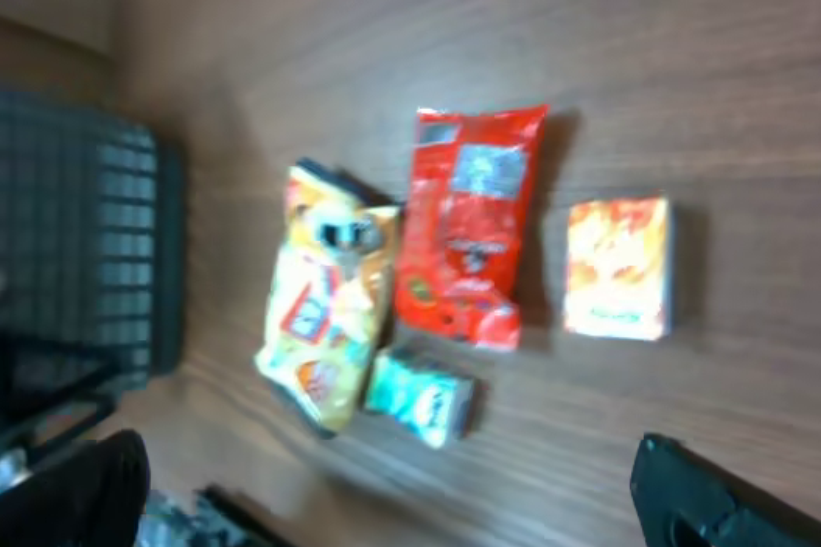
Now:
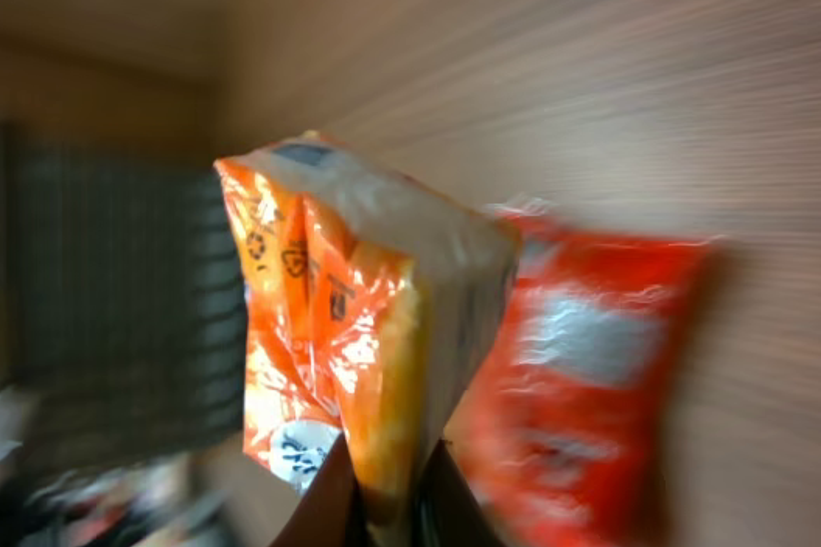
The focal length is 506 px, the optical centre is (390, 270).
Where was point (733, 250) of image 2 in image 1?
[563, 113]
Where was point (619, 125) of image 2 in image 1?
[495, 49]
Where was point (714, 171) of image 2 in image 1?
[551, 69]
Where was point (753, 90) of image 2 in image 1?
[568, 20]
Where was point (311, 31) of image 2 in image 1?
[235, 3]
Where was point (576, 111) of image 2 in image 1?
[466, 43]
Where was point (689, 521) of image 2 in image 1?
[550, 284]
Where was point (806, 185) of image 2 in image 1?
[596, 69]
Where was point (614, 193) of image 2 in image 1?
[494, 92]
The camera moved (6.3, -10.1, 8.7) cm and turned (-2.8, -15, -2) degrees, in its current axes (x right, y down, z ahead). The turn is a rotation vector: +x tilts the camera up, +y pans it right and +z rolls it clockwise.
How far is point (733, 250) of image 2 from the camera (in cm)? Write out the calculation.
Match in image 1: (563, 113)
Lens distortion: small
Without the rotation = (563, 113) rotated by (2.8, 15, 2) degrees = (742, 70)
Shift in y = 70 - 250 = -180 px
Pixels from centre = 70 - 270 = -200 px
Depth = (focal length * move down - pixels from centre * move ahead) / shift = (506 * (-10.1) - (-200) * 8.7) / (-180) = (-5110.6 - (-1740)) / (-180) = -3370.6 / (-180) = 18.7 cm
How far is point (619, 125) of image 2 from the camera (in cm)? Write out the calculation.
Match in image 1: (495, 49)
Lens distortion: small
Without the rotation = (495, 49) rotated by (2.8, 15, 2) degrees = (659, 2)
Shift in y = 2 - 125 = -123 px
Pixels from centre = 2 - 270 = -268 px
Depth = (focal length * move down - pixels from centre * move ahead) / shift = (506 * (-10.1) - (-268) * 8.7) / (-123) = (-5110.6 - (-2331.6)) / (-123) = -2779 / (-123) = 22.6 cm
